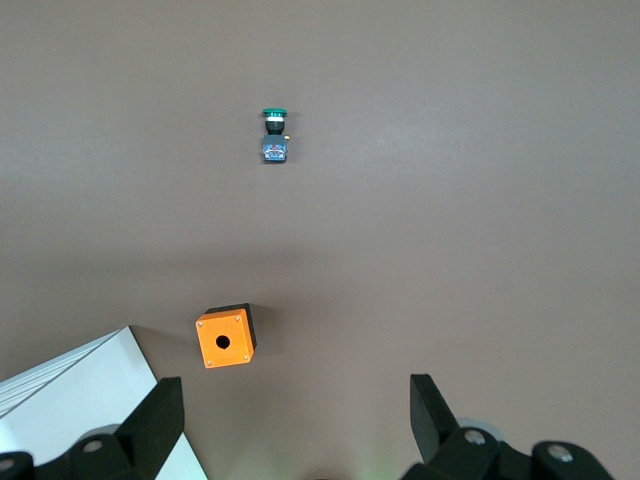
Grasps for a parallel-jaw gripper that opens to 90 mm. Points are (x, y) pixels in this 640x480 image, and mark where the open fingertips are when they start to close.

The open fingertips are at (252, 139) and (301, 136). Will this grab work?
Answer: Yes

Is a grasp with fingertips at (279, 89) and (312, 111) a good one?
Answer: No

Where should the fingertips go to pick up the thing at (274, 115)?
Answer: [[259, 135], [295, 136]]

